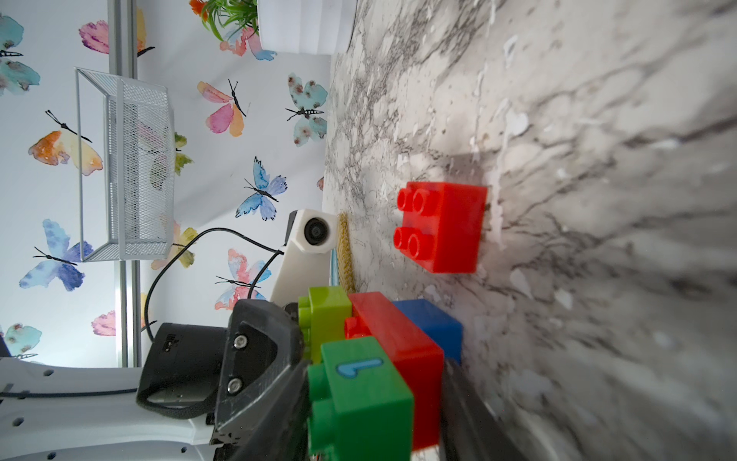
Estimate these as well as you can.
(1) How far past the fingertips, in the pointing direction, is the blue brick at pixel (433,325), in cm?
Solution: 1.6 centimetres
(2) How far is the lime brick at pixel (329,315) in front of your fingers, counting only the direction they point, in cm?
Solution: 2.7 centimetres
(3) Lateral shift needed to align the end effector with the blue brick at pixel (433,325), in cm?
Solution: Right: 2.5 centimetres
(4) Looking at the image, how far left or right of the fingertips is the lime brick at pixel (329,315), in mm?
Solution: Left: 20 millimetres
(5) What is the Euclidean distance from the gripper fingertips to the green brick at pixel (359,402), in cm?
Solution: 3.5 centimetres
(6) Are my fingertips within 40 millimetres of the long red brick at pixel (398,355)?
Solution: Yes
